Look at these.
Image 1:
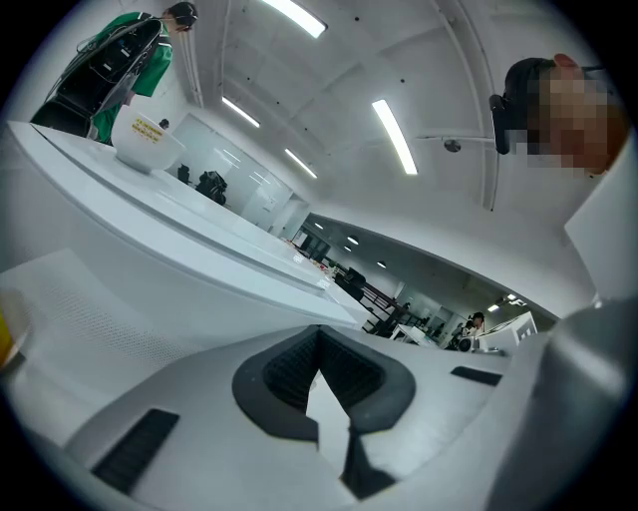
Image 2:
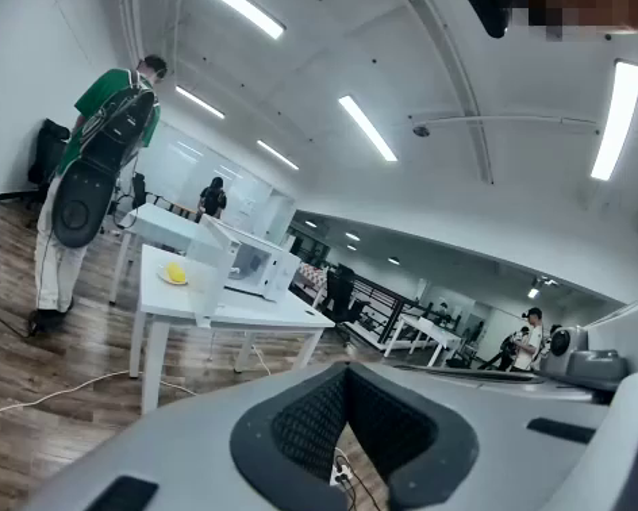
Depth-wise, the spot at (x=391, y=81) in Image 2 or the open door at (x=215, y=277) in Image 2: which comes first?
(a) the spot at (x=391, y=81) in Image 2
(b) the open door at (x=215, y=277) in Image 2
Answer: (b) the open door at (x=215, y=277) in Image 2
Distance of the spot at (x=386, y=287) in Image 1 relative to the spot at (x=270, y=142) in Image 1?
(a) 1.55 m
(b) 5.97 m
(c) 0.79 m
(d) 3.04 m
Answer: (b) 5.97 m
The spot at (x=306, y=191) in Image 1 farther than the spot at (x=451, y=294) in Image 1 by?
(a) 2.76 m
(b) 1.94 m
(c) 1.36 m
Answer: (b) 1.94 m
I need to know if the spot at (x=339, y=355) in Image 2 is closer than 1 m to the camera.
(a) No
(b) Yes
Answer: (a) No
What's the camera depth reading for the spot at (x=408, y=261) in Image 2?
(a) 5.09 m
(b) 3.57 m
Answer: (a) 5.09 m
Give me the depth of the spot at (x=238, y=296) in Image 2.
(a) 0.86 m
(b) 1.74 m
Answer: (a) 0.86 m
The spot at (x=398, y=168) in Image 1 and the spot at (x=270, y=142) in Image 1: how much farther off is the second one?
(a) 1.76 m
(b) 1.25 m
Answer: (b) 1.25 m
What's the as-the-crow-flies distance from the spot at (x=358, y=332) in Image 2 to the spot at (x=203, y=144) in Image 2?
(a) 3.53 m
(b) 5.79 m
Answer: (b) 5.79 m
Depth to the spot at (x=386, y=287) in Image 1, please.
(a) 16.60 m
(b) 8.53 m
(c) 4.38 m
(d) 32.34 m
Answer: (c) 4.38 m
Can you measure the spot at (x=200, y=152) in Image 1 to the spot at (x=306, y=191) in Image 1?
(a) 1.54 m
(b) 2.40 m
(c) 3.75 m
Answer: (c) 3.75 m
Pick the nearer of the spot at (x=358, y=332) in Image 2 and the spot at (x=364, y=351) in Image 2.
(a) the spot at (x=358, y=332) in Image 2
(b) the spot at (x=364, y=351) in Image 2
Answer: (b) the spot at (x=364, y=351) in Image 2
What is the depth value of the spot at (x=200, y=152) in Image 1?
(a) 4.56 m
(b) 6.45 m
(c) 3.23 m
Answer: (c) 3.23 m
